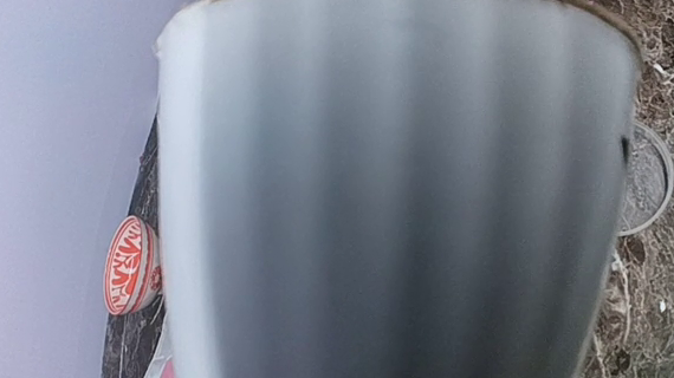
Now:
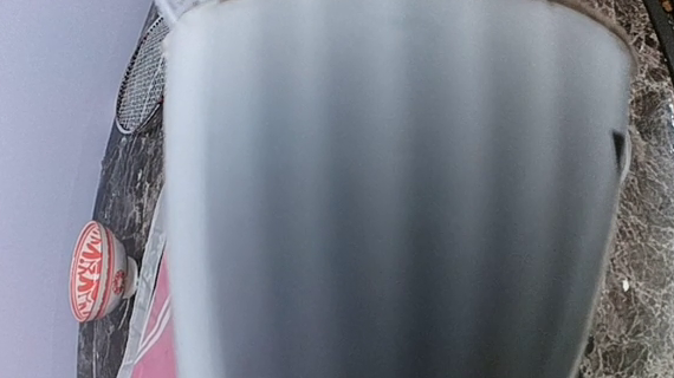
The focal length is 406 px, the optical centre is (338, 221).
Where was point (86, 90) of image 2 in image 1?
[128, 86]
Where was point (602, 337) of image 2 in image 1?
[638, 355]
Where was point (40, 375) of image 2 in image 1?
[65, 364]
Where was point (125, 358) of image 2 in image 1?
[157, 353]
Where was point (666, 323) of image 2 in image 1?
out of view
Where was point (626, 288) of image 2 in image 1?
[662, 309]
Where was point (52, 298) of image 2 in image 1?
[82, 289]
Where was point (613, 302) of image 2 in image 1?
[650, 322]
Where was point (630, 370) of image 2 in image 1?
out of view
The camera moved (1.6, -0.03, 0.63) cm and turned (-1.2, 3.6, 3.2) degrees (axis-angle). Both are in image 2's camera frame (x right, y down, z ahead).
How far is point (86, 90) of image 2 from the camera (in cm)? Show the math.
Same point in image 1: (128, 86)
Lens distortion: too large to triangulate
Depth by eye: about 59.2 cm
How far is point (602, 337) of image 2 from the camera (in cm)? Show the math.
Same point in image 1: (638, 355)
Lens distortion: too large to triangulate
Depth by eye: about 15.3 cm
